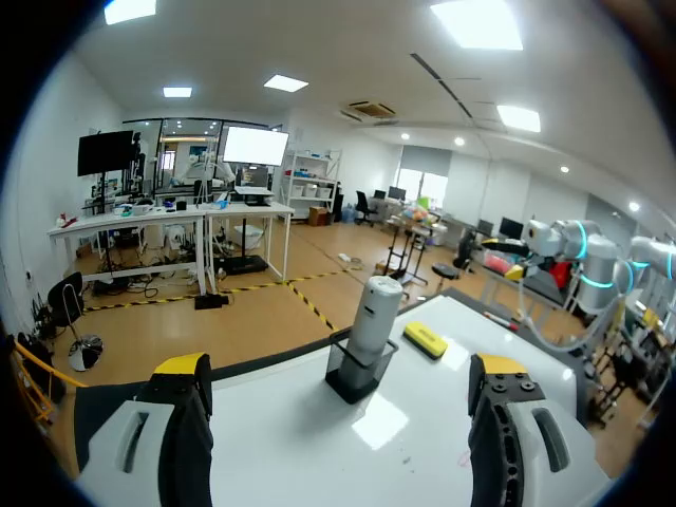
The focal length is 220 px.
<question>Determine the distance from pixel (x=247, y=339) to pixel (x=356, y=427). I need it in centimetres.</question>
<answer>133 centimeters.</answer>
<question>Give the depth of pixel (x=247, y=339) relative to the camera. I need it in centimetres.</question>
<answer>137 centimeters.</answer>
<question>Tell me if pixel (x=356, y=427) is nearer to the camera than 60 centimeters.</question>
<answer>Yes.</answer>
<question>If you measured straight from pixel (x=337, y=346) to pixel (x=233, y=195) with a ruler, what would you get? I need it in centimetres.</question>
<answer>224 centimeters.</answer>
